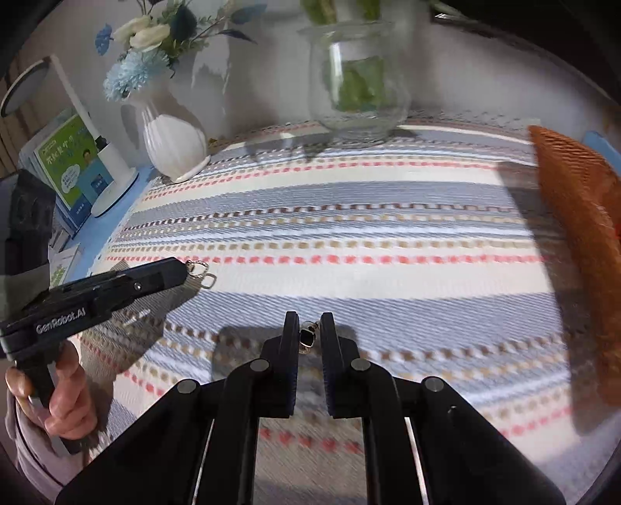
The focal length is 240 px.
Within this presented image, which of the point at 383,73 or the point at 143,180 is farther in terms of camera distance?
the point at 143,180

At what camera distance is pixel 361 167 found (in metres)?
0.235

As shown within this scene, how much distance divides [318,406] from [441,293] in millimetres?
104

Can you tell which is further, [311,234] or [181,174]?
[181,174]

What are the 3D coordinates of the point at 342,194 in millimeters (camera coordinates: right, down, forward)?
(32, -60, 215)

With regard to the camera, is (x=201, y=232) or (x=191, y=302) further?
(x=201, y=232)

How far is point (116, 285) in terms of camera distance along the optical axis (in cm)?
10.5

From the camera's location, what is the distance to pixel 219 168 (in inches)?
12.19

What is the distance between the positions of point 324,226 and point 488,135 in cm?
29.6

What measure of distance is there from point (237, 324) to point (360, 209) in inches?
5.31

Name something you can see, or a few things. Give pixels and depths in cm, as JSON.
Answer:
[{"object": "small dark-stoned earring", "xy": [308, 337], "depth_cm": 11.9}]

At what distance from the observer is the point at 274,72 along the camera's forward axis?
0.935 feet

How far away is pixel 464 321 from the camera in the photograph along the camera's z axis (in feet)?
0.403

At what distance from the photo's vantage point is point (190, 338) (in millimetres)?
158

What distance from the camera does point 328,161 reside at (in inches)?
9.97

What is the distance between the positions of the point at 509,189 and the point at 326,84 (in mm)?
232

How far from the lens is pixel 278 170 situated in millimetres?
263

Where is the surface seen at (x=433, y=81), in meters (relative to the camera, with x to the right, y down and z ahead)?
(0.188, -0.266, 0.248)
